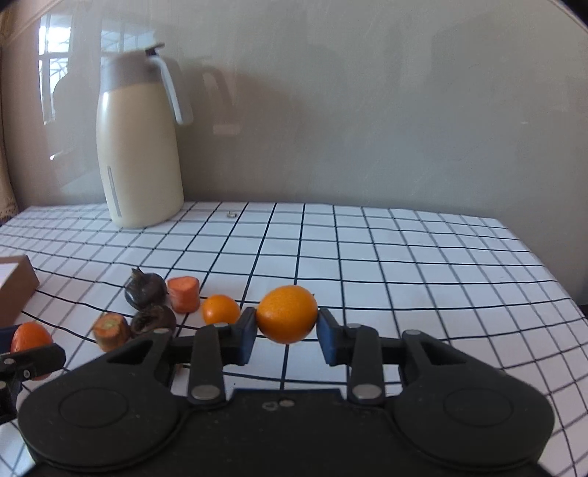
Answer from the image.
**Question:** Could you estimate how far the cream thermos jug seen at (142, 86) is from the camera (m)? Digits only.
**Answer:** 0.295

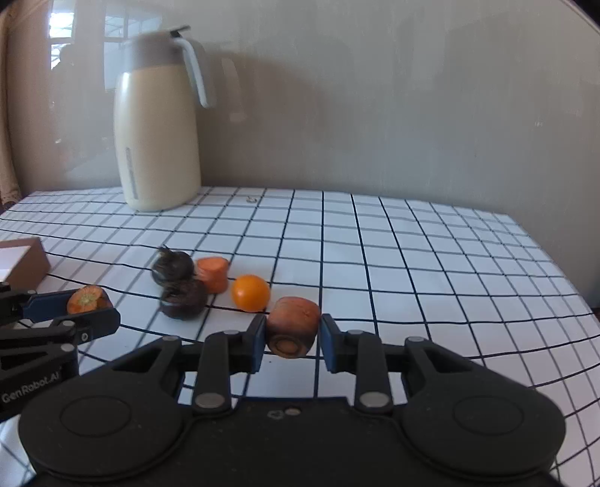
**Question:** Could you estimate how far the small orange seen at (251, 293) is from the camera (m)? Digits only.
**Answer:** 0.223

